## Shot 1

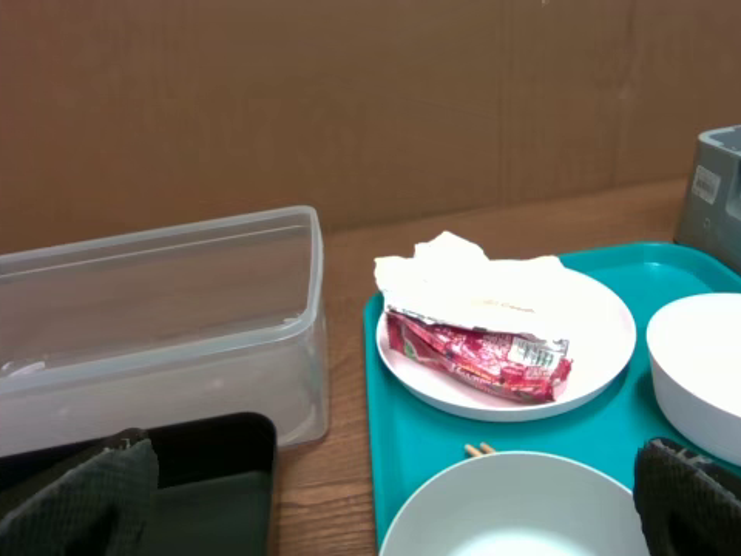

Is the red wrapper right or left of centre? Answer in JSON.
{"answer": "right"}
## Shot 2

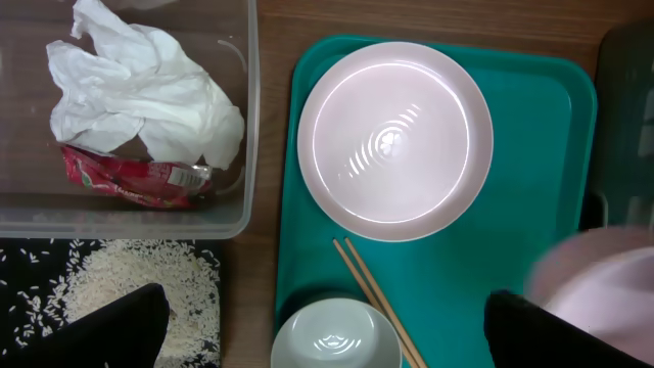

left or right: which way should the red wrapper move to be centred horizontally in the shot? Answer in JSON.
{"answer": "right"}
